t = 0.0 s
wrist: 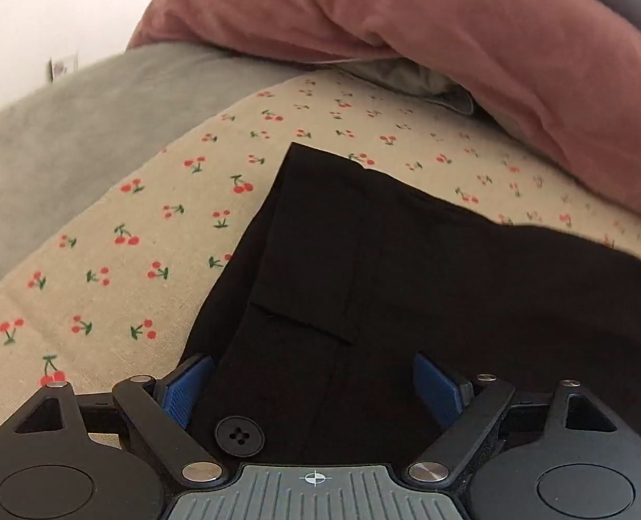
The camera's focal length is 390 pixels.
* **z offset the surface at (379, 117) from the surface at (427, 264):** 0.142 m.
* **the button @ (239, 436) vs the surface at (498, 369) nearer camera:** The button @ (239, 436).
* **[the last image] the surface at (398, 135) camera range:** 0.300 m.
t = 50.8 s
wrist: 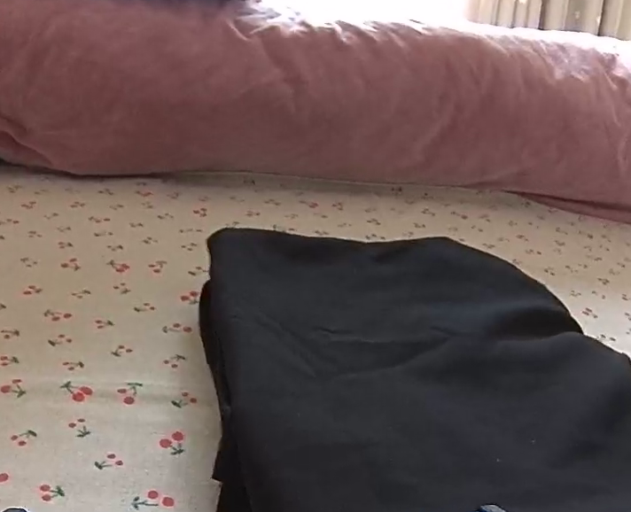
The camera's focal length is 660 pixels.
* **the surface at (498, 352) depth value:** 0.380 m.
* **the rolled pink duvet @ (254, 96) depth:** 0.611 m.
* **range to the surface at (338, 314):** 0.391 m.
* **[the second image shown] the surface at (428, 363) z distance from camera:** 0.363 m.
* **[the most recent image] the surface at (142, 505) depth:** 0.271 m.
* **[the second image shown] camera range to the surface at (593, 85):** 0.730 m.
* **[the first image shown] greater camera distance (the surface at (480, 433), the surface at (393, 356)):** The surface at (393, 356).
